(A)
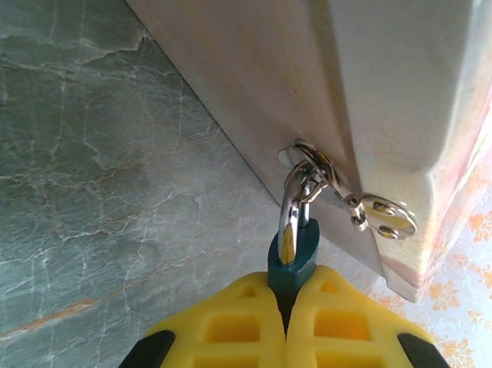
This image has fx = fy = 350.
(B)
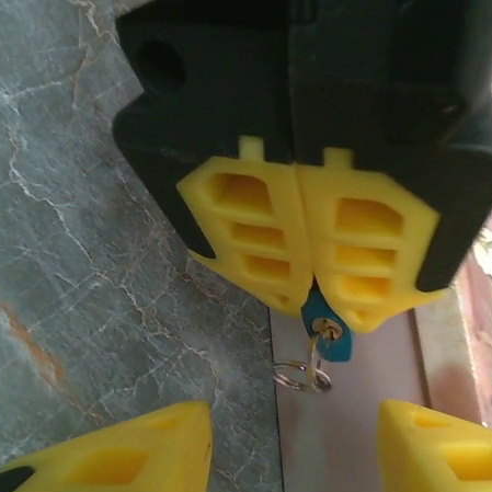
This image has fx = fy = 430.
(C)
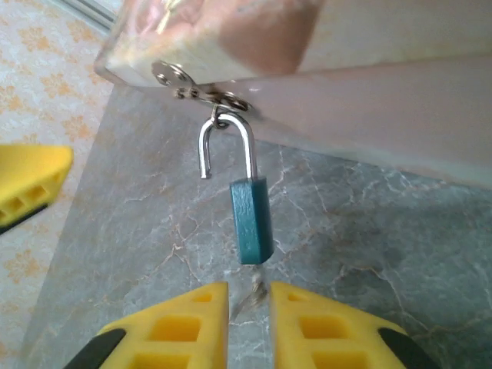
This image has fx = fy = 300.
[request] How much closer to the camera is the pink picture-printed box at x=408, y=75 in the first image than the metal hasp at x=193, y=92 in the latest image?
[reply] 5.1 cm.
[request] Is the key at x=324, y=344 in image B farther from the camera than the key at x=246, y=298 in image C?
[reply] Nope.
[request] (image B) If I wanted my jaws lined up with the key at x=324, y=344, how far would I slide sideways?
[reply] 0.7 cm right.
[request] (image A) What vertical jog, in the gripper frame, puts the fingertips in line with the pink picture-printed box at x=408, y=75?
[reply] 6.2 cm up.
